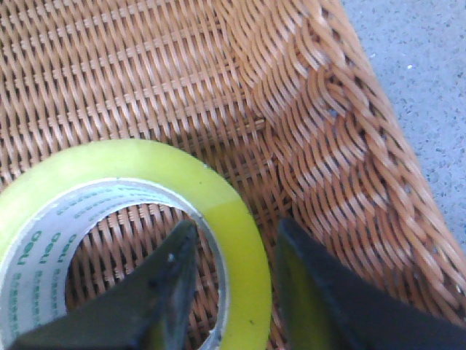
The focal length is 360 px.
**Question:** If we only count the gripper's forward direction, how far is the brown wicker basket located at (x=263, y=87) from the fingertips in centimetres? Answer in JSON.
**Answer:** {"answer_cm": 9.0}

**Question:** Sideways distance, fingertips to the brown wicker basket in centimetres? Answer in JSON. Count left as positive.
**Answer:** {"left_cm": -1.7}

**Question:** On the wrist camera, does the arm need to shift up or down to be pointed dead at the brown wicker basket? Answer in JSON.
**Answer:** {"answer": "up"}

